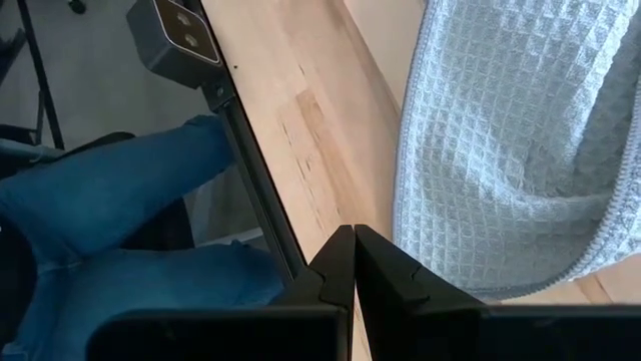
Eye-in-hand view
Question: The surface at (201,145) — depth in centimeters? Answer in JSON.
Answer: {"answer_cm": 70.5}

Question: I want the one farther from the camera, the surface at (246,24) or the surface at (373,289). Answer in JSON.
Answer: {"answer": "surface at (246,24)"}

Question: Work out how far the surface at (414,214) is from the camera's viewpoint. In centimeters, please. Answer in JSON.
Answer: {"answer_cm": 17.5}

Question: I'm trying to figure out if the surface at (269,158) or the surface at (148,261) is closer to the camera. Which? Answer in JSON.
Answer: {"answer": "surface at (269,158)"}

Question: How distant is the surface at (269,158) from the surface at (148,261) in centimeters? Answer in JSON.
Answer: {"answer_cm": 50.3}

